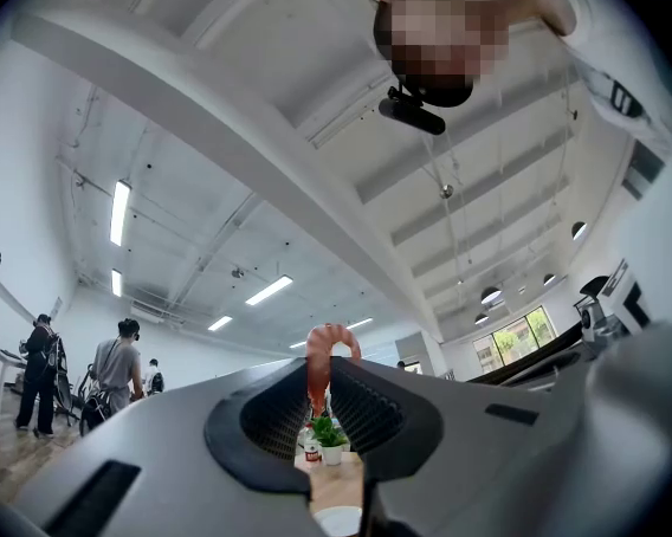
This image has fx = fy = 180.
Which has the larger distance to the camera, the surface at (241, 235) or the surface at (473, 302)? the surface at (473, 302)
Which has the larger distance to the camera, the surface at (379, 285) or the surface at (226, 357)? the surface at (226, 357)
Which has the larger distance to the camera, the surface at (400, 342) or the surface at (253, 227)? the surface at (400, 342)
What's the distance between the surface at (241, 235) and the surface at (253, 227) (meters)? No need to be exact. 0.3 meters
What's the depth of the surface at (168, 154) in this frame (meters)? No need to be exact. 1.4 meters
